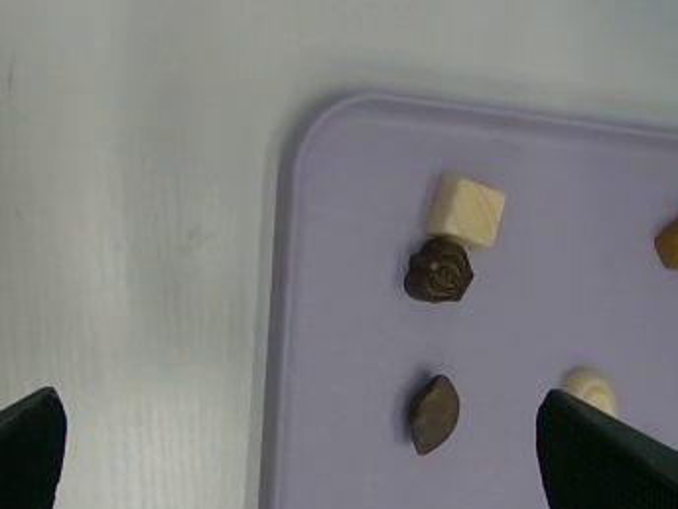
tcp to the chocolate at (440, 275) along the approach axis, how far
12.8 centimetres
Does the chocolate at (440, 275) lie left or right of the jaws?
Right
